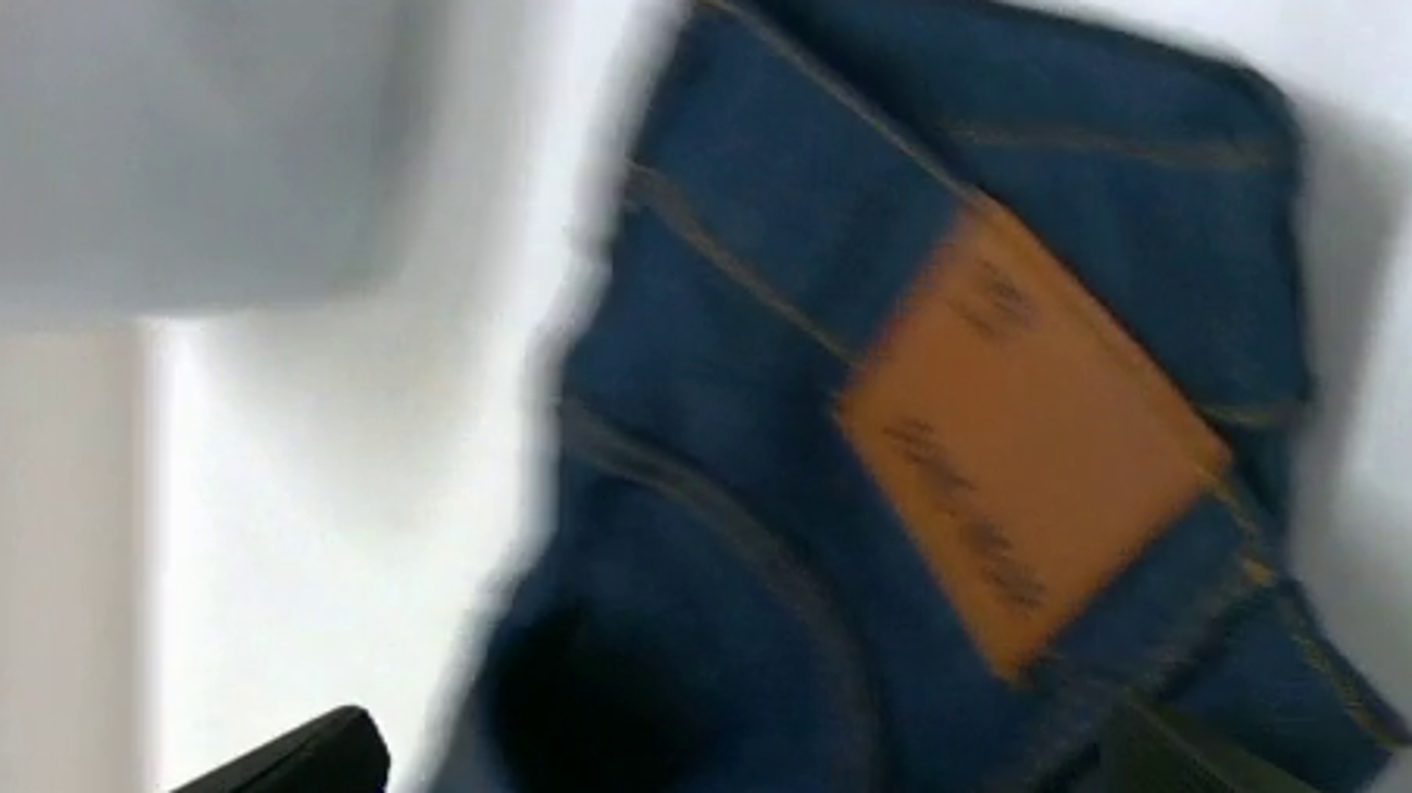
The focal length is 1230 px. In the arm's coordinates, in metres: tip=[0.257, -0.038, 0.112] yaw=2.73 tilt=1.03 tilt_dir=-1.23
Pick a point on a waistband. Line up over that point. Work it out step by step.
Waistband: pixel (1026, 432)
Spot straight below the gripper: (1128, 614)
Error right in the picture ≈ -0.020 m
Error up in the picture ≈ 0.029 m
Picture right, in the arm's axes = (cos(yaw), sin(yaw)) = (cos(2.73), sin(2.73)) = (-0.916, 0.400)
Picture up, in the arm's axes = (-sin(yaw), cos(yaw)) = (-0.400, -0.916)
Move = error right × picture right + error up × picture up = -0.020 × (-0.916, 0.400) + 0.029 × (-0.400, -0.916) = (0.007, -0.035) m
New position = tip + move = (0.257, -0.038) + (0.007, -0.035) = (0.264, -0.073) m
Length of the move = √(0.007² + (-0.035)²) = 0.036 m
Already lined up (within 0.02 m)? 0.036 ≥ 0.02, so no
